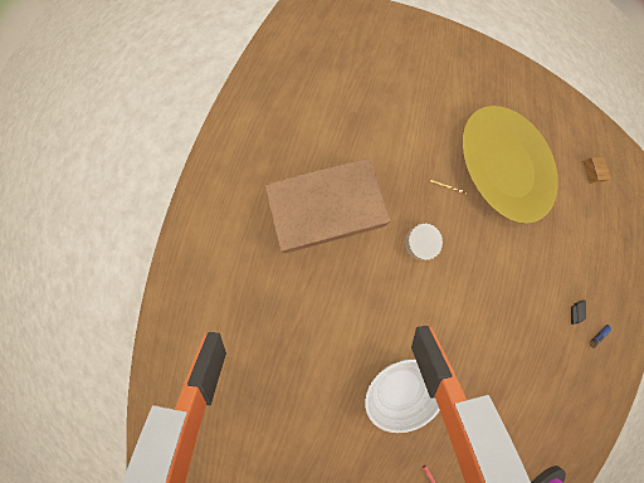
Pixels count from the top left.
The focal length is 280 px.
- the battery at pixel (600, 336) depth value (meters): 0.251
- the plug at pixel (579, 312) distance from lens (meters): 0.261
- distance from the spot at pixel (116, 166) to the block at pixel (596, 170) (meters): 1.519
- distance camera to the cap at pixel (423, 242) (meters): 0.270
